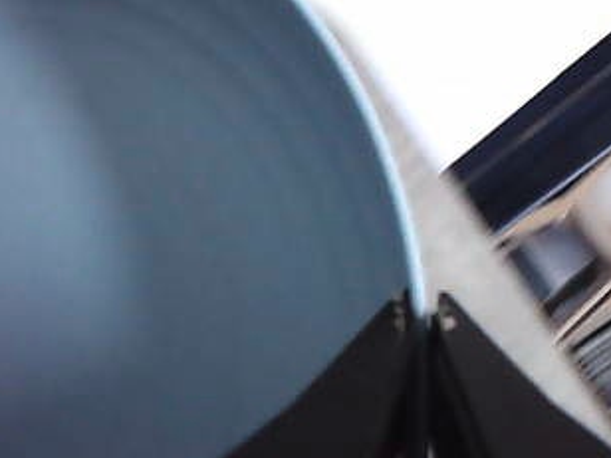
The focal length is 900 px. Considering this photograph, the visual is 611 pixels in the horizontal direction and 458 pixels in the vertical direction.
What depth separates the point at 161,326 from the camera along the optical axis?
0.192 m

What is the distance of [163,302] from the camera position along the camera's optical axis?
0.193 meters

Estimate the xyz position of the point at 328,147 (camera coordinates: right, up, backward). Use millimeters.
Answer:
(4, 15, -165)

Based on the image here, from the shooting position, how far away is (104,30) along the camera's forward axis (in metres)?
0.187

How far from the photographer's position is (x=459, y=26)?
101.4cm

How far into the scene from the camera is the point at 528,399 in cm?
9.7

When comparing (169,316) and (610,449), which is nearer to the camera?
(610,449)

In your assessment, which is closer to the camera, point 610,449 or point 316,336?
point 610,449

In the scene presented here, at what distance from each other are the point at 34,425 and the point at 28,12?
83mm

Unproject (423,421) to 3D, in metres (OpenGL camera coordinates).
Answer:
(0.016, -0.025, -0.121)

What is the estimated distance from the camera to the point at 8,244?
0.650 feet

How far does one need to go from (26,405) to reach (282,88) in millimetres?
83

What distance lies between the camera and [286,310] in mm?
177

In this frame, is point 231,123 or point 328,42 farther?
point 231,123

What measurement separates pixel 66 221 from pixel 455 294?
686 mm

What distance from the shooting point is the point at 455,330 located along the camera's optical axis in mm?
115

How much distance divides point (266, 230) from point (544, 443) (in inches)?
3.91

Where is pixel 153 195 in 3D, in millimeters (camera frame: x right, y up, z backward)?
(-31, 7, -192)

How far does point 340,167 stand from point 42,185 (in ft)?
0.227

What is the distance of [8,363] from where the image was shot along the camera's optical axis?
0.196 metres

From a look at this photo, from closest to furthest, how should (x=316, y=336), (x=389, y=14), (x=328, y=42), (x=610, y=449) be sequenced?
(x=610, y=449), (x=328, y=42), (x=316, y=336), (x=389, y=14)

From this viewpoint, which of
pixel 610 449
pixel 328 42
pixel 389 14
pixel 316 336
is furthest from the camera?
pixel 389 14
